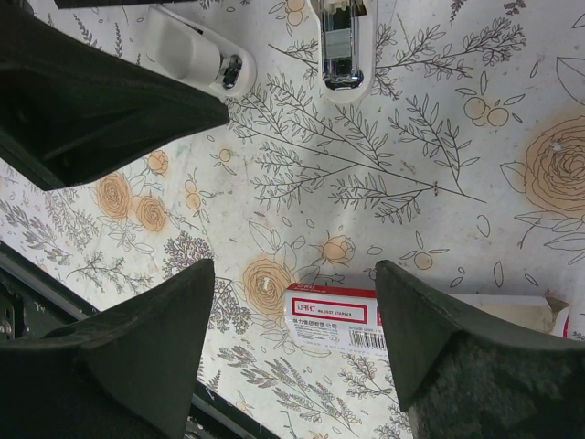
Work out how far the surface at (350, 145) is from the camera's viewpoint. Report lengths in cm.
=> 18.8 cm.
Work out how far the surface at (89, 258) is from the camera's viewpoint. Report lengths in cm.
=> 30.8 cm.
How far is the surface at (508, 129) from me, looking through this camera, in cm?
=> 15.6 cm.
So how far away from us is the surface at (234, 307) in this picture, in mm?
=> 248 mm.
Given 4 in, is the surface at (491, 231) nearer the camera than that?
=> No.
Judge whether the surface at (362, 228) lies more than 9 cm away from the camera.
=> Yes.
